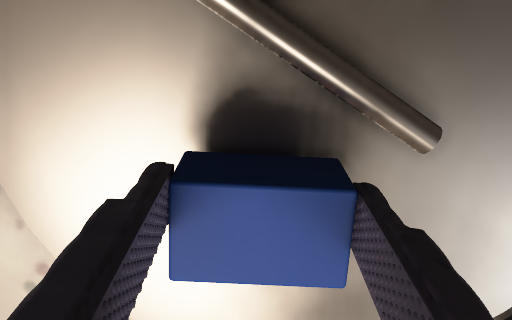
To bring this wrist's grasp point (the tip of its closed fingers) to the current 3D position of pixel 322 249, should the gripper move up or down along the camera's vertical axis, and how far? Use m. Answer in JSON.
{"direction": "down", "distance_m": 0.020}

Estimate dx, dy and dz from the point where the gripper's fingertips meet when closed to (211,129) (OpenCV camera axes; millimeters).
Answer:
(-25, -32, 35)

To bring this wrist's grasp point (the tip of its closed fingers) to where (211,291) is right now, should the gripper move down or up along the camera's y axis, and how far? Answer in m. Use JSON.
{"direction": "down", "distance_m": 0.058}

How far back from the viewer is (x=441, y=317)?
0.372 ft

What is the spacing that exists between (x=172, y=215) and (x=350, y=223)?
0.071 m

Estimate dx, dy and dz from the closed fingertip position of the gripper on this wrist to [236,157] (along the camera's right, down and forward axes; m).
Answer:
(-0.011, -0.018, 0.013)

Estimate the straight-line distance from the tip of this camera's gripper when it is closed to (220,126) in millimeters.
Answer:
52

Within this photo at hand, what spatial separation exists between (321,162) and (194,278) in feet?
0.252

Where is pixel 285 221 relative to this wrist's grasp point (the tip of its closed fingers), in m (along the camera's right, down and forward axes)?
(0.010, 0.008, -0.017)

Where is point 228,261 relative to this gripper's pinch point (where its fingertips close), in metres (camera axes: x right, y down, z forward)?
(-0.014, 0.025, -0.012)

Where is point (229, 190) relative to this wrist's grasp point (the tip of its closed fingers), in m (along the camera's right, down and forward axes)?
(-0.013, -0.005, -0.021)

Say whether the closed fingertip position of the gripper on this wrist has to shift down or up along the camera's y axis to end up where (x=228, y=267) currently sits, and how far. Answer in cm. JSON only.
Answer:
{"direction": "down", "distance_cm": 2.8}

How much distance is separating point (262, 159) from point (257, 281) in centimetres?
5.5

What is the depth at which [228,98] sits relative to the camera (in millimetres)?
238

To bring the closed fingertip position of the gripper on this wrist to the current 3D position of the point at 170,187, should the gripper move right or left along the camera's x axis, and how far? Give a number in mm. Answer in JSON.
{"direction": "left", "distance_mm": 36}

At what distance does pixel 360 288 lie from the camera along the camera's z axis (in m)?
0.269

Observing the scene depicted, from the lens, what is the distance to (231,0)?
0.667ft

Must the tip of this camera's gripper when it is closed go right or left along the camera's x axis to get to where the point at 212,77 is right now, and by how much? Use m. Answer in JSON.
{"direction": "left", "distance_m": 0.024}

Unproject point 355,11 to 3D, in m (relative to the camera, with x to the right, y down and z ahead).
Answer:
(0.047, -0.071, 0.226)

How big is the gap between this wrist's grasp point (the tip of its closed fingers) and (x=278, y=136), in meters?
0.047
